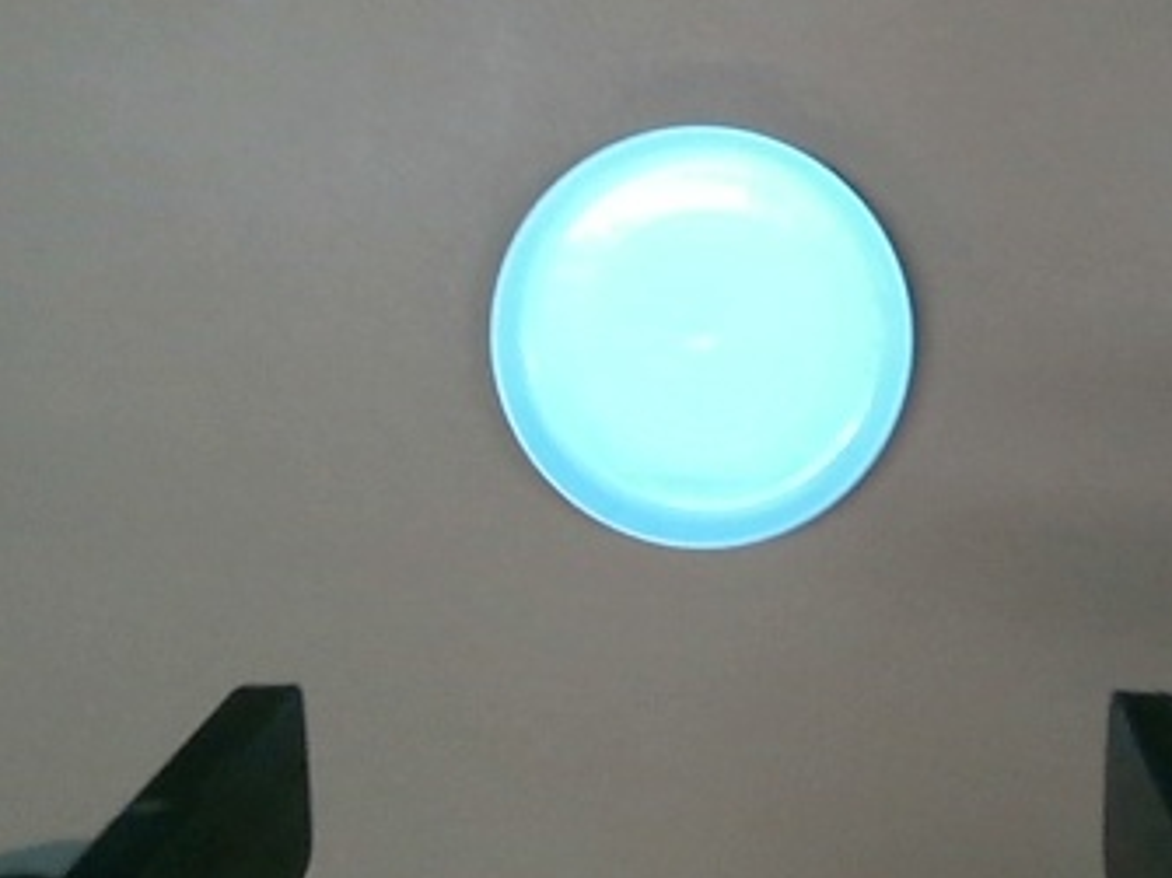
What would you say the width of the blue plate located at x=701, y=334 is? 18.8cm.
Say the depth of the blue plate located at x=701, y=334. 60.9cm.
